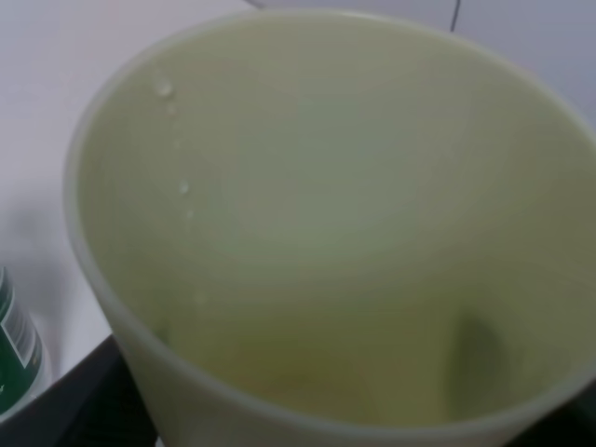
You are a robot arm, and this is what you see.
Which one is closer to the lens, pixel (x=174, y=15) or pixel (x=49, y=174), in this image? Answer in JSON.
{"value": "pixel (x=49, y=174)"}
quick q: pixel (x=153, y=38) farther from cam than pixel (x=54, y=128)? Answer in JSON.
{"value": true}
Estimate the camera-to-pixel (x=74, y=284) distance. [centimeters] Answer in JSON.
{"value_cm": 35.5}
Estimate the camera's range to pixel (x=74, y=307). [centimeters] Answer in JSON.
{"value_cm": 34.3}
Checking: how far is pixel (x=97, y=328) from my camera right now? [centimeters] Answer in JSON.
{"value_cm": 33.4}
